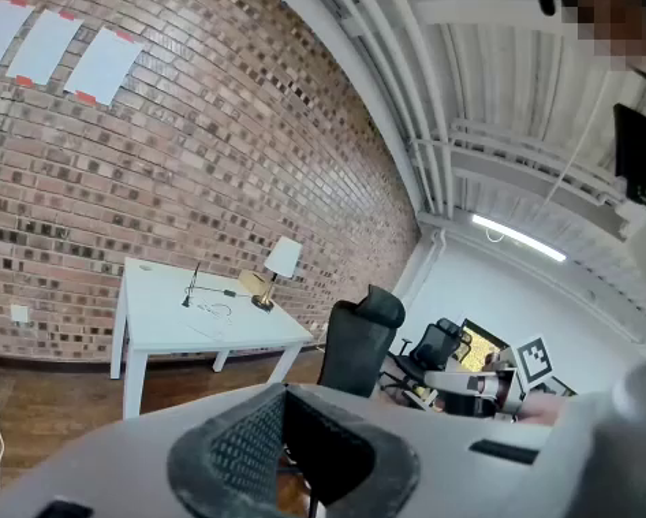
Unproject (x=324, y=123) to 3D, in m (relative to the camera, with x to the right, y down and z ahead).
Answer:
(0.037, -0.926, 1.321)

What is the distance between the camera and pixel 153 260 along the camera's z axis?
80.5 cm

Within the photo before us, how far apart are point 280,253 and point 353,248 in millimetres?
1320

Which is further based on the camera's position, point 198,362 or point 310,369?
point 310,369

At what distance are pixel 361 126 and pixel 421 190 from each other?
6.609 feet

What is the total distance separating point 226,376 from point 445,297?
146.21 inches

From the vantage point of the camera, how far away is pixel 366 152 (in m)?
1.793

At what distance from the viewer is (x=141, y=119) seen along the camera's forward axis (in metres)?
0.571

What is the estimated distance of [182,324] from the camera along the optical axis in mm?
524

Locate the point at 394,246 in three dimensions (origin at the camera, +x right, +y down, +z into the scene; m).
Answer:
(1.086, -0.197, 3.180)

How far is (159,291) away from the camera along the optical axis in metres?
0.611

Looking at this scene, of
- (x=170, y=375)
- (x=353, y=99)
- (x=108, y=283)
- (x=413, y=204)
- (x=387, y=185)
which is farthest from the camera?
(x=413, y=204)

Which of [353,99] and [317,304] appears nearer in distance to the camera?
[353,99]

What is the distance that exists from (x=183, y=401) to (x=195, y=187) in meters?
1.247

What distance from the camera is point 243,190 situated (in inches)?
42.25

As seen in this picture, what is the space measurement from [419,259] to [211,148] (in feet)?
13.085

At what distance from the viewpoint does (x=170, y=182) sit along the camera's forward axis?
761 mm

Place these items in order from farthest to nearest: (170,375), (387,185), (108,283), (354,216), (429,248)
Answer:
(429,248)
(387,185)
(354,216)
(170,375)
(108,283)

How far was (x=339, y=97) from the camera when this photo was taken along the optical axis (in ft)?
4.342

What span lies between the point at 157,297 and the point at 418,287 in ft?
12.995

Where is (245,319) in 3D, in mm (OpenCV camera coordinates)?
(-324, 252, 798)

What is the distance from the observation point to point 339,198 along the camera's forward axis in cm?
173.7

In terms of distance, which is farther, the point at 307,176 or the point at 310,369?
the point at 310,369
